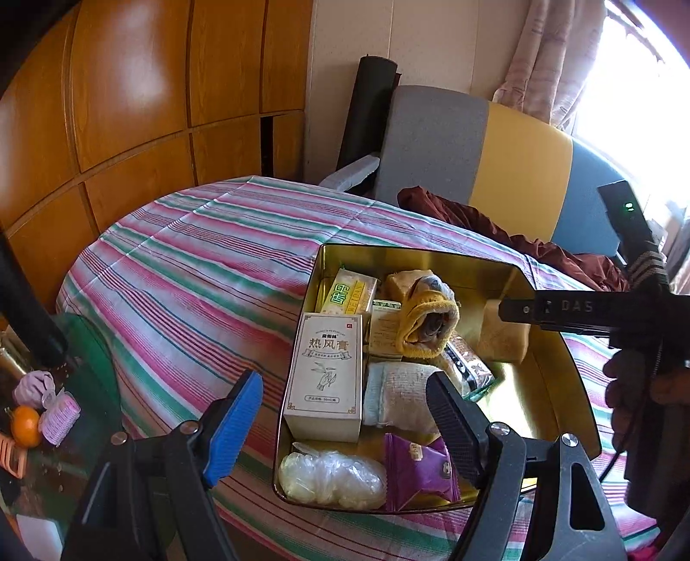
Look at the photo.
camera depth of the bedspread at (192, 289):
31.5 cm
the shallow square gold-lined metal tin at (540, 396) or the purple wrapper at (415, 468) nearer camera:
the purple wrapper
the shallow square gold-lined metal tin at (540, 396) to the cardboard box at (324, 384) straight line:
24.3 cm
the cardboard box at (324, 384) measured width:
5.1 cm
